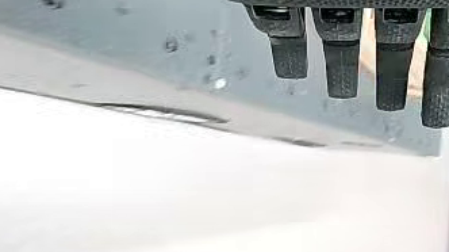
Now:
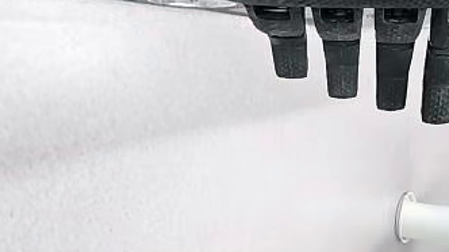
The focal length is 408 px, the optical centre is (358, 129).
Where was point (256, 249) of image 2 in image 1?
out of view
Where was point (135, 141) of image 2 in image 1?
out of view
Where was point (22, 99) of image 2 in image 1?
out of view
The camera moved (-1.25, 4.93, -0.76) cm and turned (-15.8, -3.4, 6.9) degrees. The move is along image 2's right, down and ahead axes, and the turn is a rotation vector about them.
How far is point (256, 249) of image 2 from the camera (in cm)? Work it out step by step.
Match in image 1: out of view, so can't triangulate
Depth ≈ 108.1 cm
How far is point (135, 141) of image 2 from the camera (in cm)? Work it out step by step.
Match in image 1: out of view, so can't triangulate
Depth ≈ 77.8 cm
